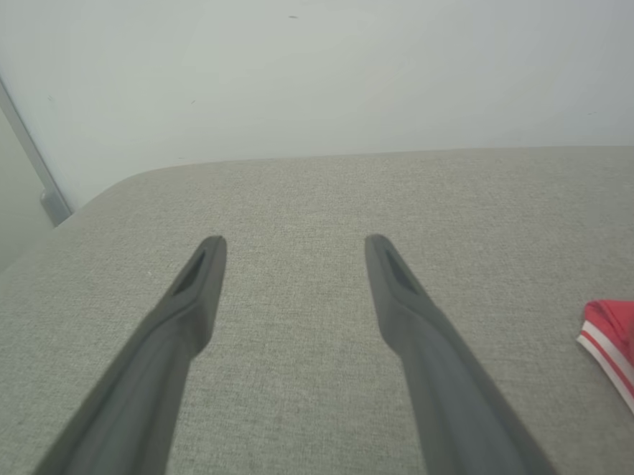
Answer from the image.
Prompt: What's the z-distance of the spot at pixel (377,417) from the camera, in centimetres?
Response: 18.6 cm.

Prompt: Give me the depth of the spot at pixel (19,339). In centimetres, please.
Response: 25.8 cm.

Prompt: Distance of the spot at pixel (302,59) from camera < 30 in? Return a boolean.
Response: True

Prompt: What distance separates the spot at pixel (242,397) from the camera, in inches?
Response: 7.9 in.

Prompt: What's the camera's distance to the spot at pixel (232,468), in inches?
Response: 6.9 in.

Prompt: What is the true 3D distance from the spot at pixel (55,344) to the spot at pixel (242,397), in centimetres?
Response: 15.5 cm.

